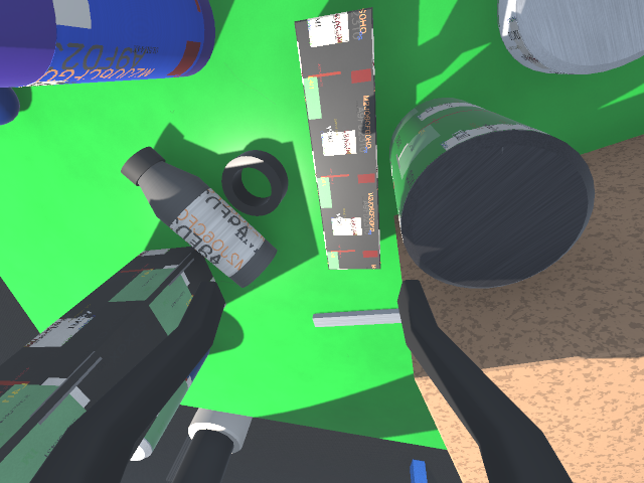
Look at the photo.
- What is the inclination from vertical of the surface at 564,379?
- ~90°
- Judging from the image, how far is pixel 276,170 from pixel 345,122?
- ~7 cm
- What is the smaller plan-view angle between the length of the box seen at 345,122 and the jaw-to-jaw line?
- ~84°
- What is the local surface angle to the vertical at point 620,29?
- ~90°
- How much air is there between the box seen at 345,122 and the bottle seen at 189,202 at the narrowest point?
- ~5 cm
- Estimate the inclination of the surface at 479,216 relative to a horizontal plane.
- ~0°
